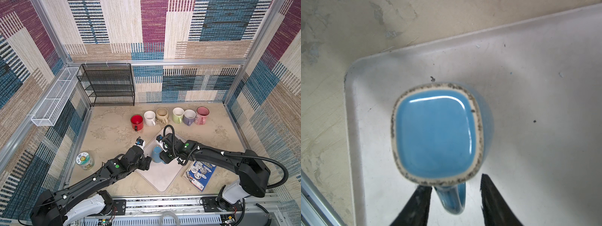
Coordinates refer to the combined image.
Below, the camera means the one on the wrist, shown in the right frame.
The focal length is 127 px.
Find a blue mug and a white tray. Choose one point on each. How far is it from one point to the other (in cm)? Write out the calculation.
Blue mug: at (436, 135), depth ≈ 6.5 cm
White tray: at (552, 98), depth ≈ 15.4 cm
Difference in the image plane ≈ 12.9 cm
Depth difference = 15.4 - 6.5 = 8.9 cm
Distance = √(difference in the image plane² + depth difference²) = √(12.9² + 8.9²) = 15.7 cm
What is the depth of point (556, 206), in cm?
15.0
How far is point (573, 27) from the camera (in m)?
0.15
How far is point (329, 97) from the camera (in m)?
0.20
